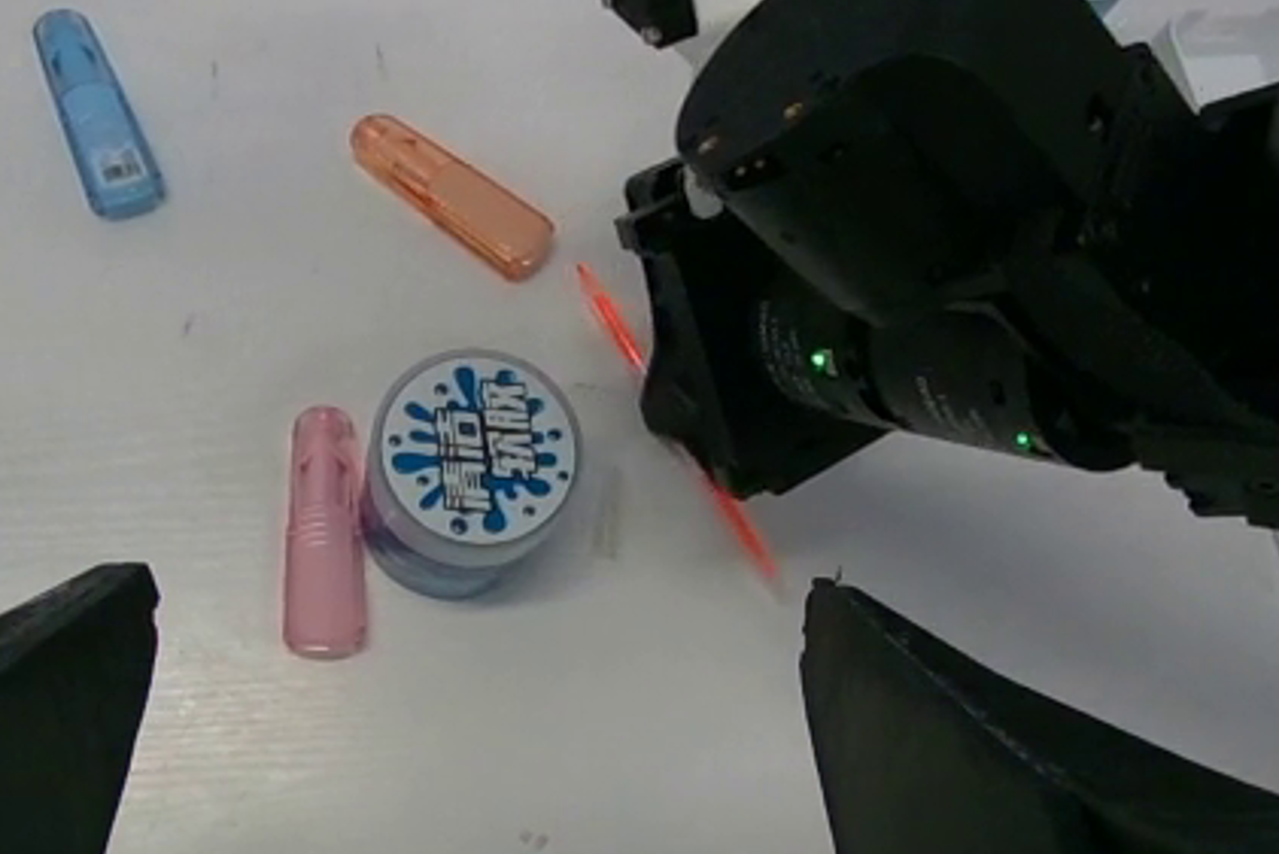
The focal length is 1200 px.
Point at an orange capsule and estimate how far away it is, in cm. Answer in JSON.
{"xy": [448, 189], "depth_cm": 43.8}
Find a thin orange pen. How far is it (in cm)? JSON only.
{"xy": [603, 305], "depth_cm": 44.6}
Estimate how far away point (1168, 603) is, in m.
0.455
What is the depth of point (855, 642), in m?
0.125
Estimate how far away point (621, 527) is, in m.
0.424
